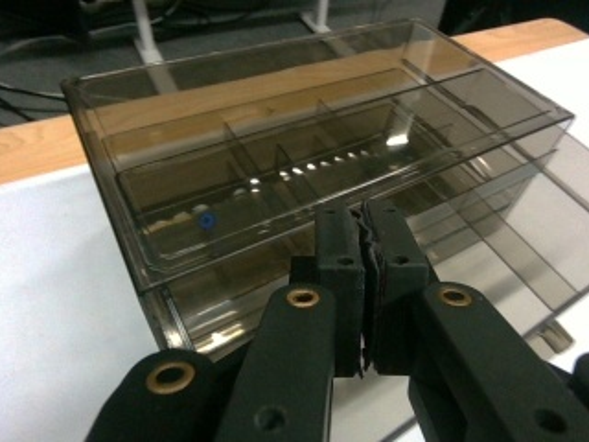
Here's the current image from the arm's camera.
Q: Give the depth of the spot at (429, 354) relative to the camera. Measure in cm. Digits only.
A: 7.1
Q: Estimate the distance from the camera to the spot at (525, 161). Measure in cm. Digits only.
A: 22.0
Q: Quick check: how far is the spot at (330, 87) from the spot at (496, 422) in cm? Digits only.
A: 26.7
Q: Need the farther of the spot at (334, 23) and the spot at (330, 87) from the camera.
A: spot at (334, 23)
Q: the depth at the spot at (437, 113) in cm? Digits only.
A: 28.6
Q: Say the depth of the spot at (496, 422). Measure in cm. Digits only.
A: 4.7
